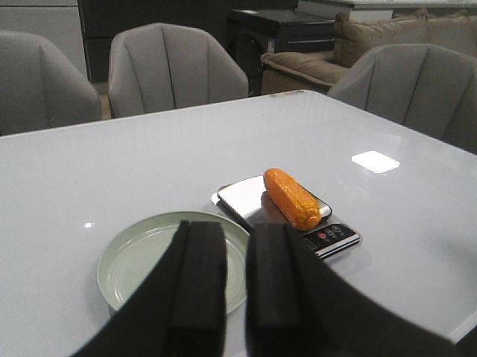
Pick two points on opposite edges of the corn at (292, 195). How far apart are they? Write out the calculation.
Actual size ≈ 4.5 cm
Opposite edges: (279, 208), (302, 187)
Size in pixels = sqrt((302 - 279)^2 + (208 - 187)^2) = 31 px
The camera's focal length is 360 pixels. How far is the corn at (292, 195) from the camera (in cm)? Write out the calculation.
Depth = focal length * actual size / size in pixels = 360 * 4.5 / 31 = 52.3 cm
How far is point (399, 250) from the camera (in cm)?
53.6
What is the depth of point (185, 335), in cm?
7.1
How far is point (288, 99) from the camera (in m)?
1.133
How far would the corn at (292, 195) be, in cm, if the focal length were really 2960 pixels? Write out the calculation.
Depth = focal length * actual size / size in pixels = 2960 * 4.5 / 31 = 429.7 cm
